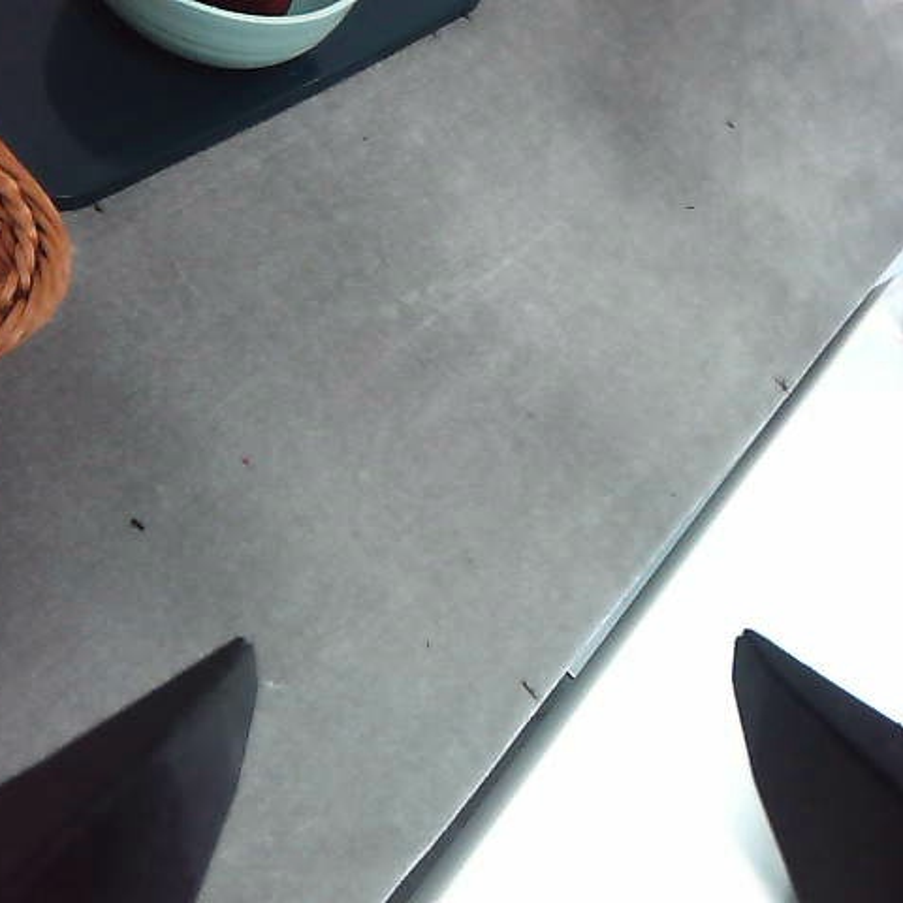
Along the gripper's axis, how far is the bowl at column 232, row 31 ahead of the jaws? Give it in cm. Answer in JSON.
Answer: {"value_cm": 24.2}
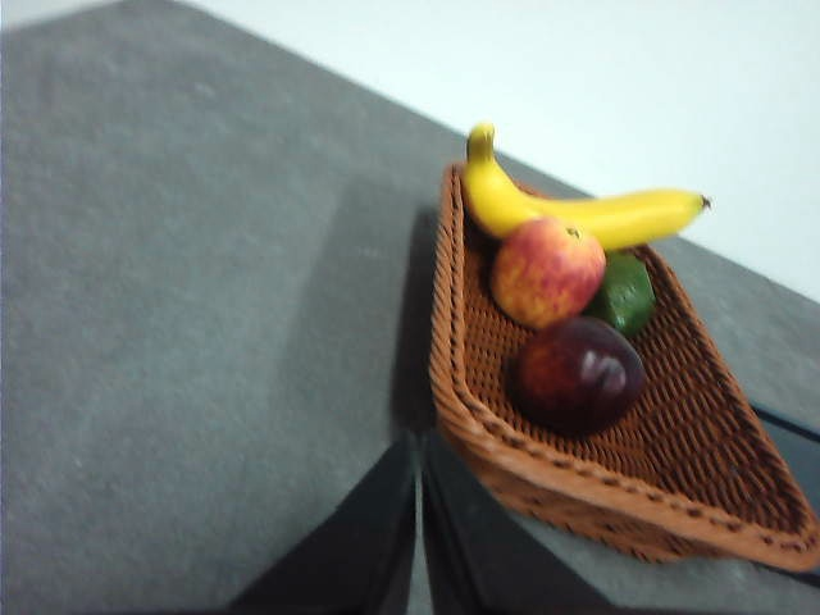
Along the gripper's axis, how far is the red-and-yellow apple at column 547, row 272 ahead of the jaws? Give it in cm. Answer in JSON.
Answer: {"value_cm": 23.8}
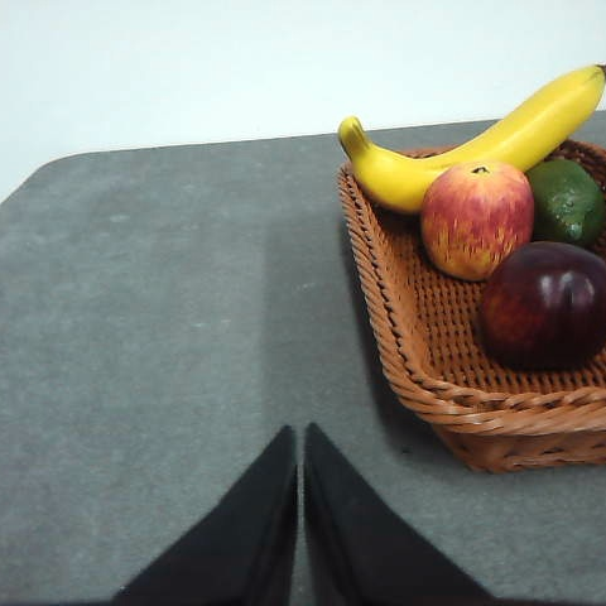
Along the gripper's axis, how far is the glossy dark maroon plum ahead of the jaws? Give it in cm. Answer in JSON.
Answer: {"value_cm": 14.0}
